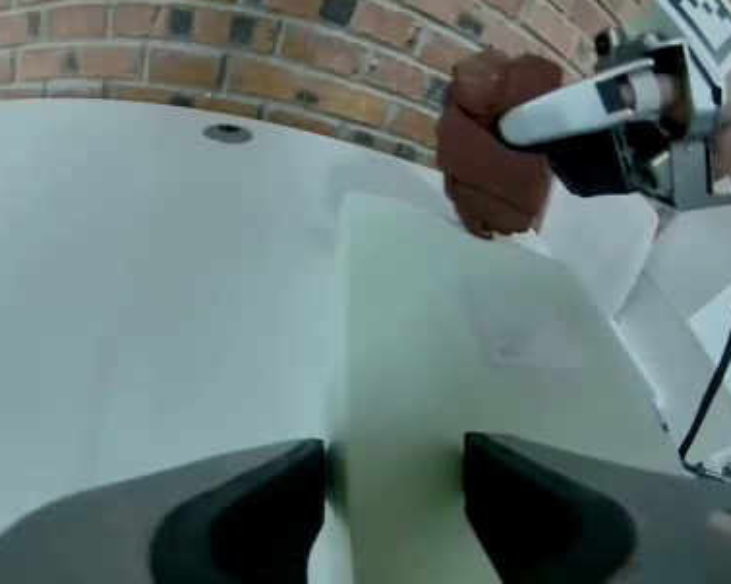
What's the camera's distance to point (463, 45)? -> About 34 cm.
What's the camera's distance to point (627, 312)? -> About 66 cm.
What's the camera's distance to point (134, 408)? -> About 12 cm.
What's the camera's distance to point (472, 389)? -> About 11 cm.
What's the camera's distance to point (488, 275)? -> About 15 cm.
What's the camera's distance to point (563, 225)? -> About 50 cm.
